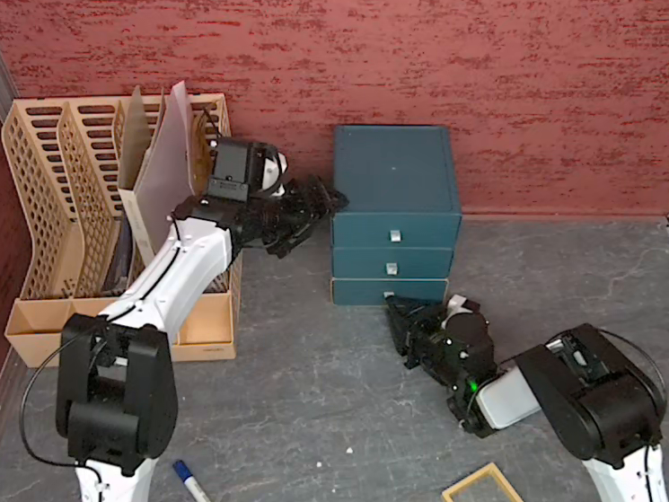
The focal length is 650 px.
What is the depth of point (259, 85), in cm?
105.0
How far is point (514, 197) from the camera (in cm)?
124.1
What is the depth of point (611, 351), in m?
0.677
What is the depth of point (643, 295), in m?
1.128
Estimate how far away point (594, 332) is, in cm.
69.5
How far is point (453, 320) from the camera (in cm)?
89.2
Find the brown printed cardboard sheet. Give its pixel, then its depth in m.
(133, 119), 0.987 m
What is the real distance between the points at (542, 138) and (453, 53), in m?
0.244
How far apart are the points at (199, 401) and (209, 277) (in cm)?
35.7
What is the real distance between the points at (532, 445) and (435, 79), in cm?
58.2
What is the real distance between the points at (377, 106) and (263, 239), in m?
0.361
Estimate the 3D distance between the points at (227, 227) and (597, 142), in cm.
73.8
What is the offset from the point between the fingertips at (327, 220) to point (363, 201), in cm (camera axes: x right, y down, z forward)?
5.3, -2.6, -1.7
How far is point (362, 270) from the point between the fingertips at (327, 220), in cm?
10.6
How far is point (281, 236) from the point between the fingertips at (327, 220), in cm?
11.5
